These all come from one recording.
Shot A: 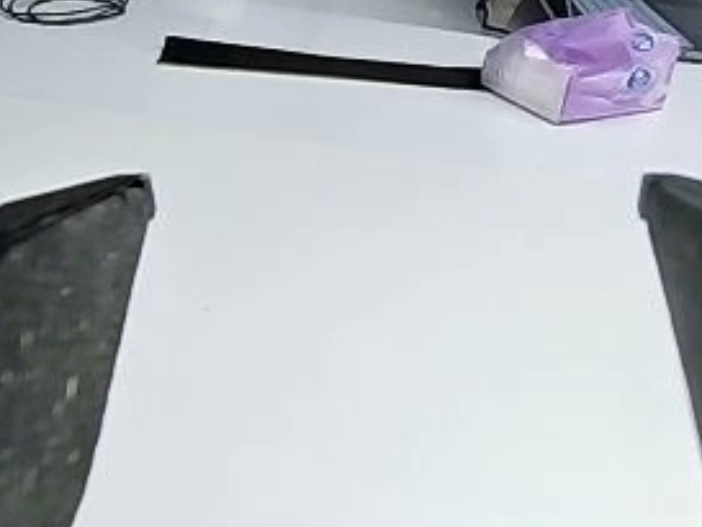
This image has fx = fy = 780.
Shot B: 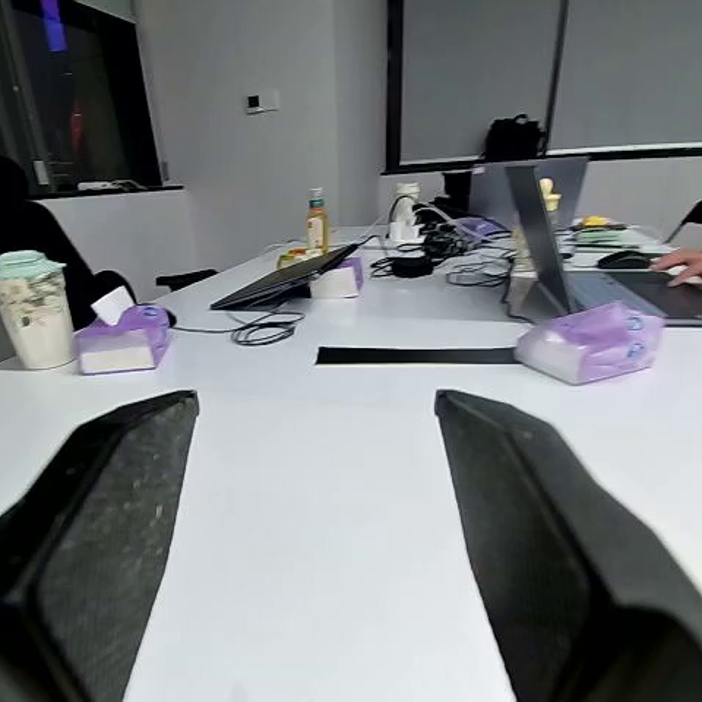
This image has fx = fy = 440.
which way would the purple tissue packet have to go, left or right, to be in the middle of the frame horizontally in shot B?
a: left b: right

a

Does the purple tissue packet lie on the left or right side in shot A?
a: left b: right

b

